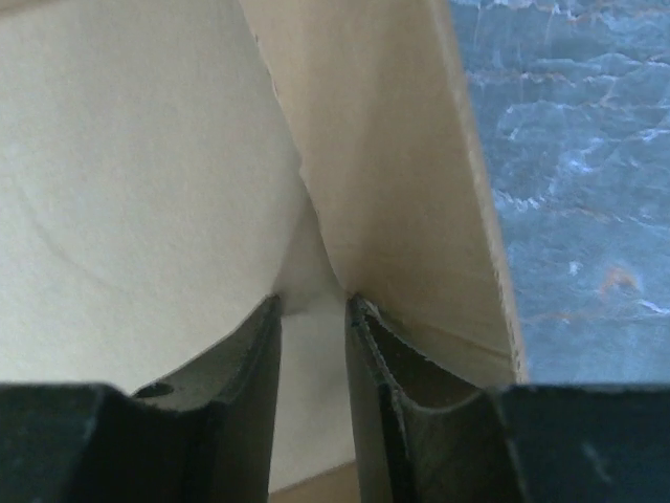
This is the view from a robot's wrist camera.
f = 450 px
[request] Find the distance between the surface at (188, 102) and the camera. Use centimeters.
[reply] 12.9
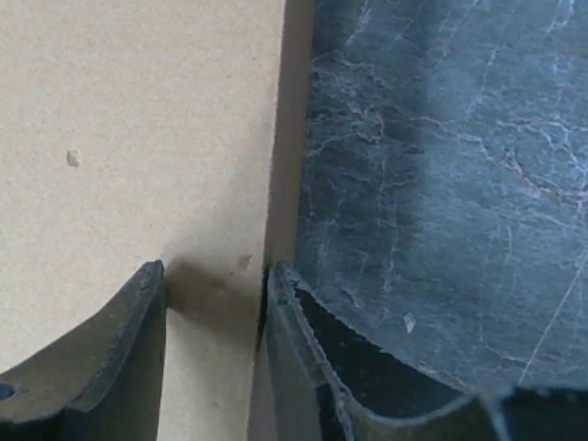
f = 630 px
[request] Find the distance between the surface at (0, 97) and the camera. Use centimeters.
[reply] 17.0
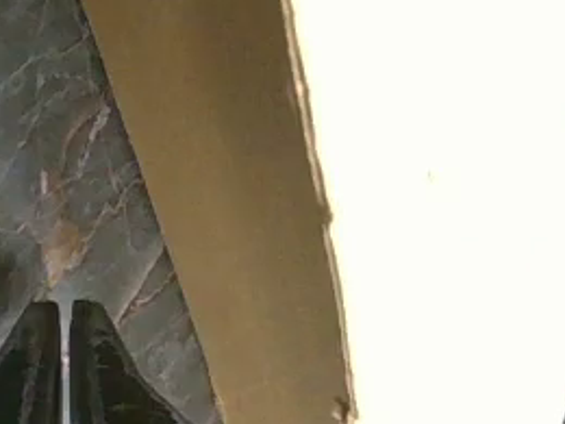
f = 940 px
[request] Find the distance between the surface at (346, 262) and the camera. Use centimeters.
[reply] 14.6
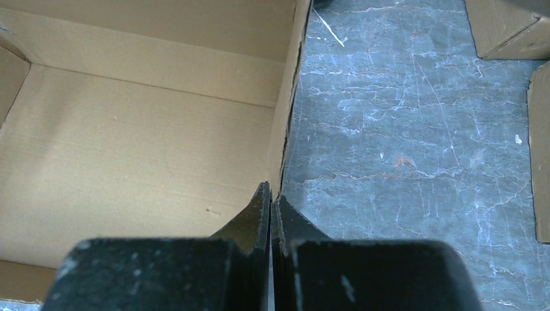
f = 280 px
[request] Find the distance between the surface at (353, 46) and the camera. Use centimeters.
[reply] 29.6
